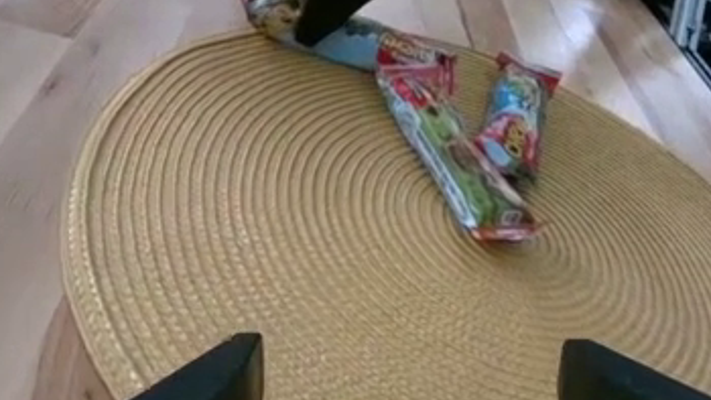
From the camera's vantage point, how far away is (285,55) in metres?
0.366

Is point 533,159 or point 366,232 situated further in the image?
point 533,159

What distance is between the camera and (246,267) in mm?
240

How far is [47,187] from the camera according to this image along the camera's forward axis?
0.801 feet

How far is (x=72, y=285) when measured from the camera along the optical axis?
0.696ft

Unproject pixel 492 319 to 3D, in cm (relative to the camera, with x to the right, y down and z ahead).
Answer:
(5.4, 4.7, 25.6)

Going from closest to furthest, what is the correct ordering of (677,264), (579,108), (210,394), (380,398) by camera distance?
(210,394) < (380,398) < (677,264) < (579,108)

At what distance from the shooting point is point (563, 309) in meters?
0.274

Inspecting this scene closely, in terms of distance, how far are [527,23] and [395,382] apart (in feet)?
1.322

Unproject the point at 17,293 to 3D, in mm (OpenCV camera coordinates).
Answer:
(-106, 29, 205)

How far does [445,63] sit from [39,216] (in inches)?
9.39

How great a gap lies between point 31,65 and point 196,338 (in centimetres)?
16.6

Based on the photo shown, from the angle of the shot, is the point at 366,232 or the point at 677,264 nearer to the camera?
the point at 366,232

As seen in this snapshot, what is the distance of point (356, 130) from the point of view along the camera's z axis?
33.0 centimetres

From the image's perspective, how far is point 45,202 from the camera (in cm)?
23.8

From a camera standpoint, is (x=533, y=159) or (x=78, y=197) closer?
(x=78, y=197)

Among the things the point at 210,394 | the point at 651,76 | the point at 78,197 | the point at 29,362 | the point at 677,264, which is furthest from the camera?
the point at 651,76

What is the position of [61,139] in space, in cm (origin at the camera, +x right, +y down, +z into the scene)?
(-11.7, -2.4, 26.8)

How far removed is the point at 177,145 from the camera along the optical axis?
0.281m

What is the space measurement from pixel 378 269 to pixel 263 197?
0.056 m

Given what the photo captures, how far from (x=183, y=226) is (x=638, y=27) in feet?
1.775

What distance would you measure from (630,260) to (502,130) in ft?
0.297

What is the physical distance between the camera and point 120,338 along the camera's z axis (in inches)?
7.91
